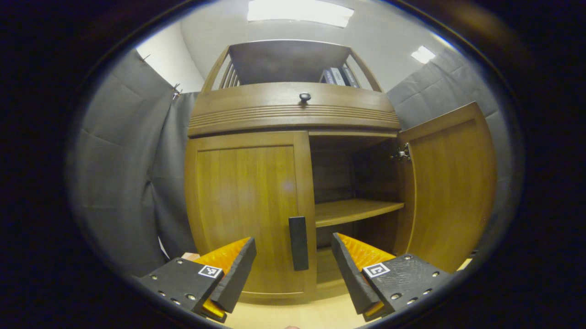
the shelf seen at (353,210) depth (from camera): 0.38 m
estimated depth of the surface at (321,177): 0.67 m
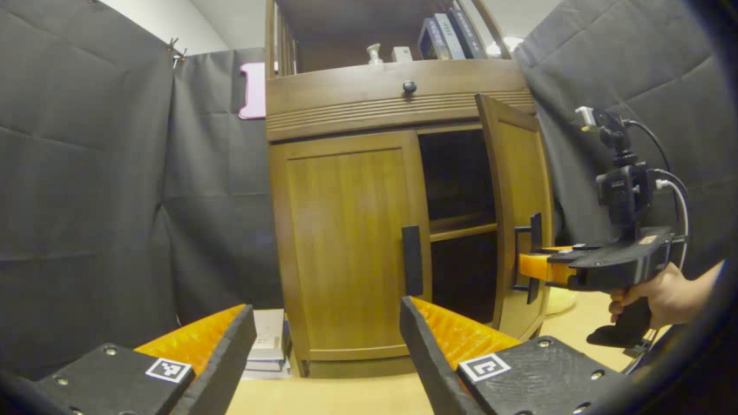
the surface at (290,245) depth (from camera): 0.51 m
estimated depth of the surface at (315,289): 0.52 m
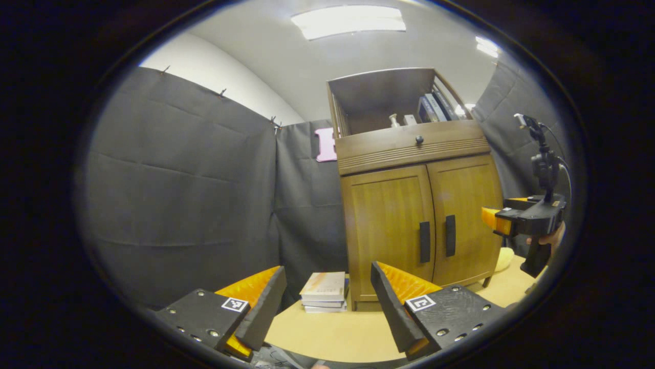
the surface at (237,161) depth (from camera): 1.08 m
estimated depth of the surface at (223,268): 0.73 m
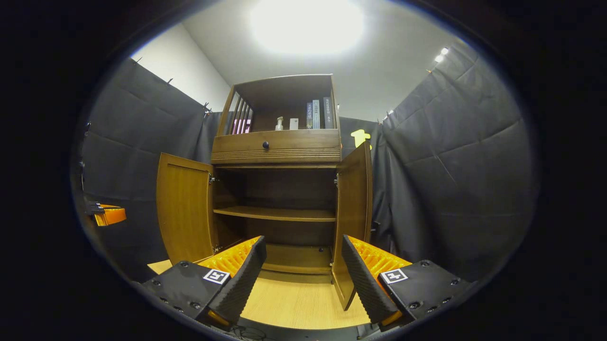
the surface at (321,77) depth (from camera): 0.66 m
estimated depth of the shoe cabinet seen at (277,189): 0.92 m
